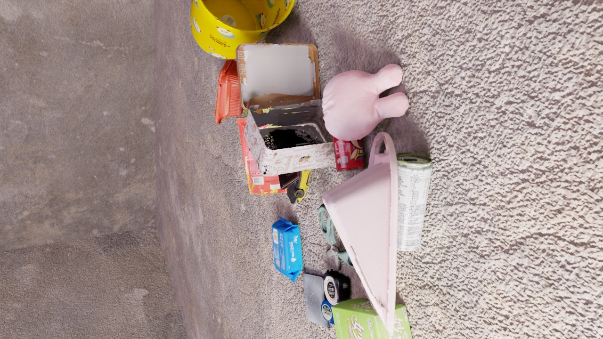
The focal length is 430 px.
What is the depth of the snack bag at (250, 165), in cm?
111.3
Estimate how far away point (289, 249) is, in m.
1.088
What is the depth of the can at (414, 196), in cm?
67.2
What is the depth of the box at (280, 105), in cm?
88.2
